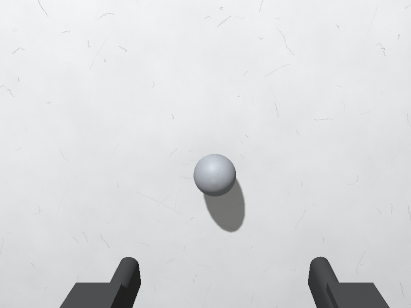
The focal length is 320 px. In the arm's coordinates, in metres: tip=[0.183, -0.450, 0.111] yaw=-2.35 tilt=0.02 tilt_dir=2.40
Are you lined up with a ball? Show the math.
Ball: at (214, 175)
Going straight down, the gripper lands at: (224, 185)
Gap right in the picture ~ -0.008 m
Gap up in the picture ~ 0.009 m
Picture right, in the arm's axes = (cos(yaw), sin(yaw)) = (cos(-2.35), sin(-2.35)) = (-0.703, -0.711)
Picture up, in the arm's axes = (-sin(yaw), cos(yaw)) = (0.711, -0.703)
Move = gap right * picture right + gap up * picture up = -0.008 * (-0.703, -0.711) + 0.009 * (0.711, -0.703) = (0.012, -0.001) m
Goal = tip + move = (0.183, -0.450) + (0.012, -0.001) = (0.195, -0.451) m
Distance to move = sqrt(0.012**2 + (-0.001)**2) = 0.012 m
Lined up (within 0.02 m)? 0.012 < 0.02, so yes
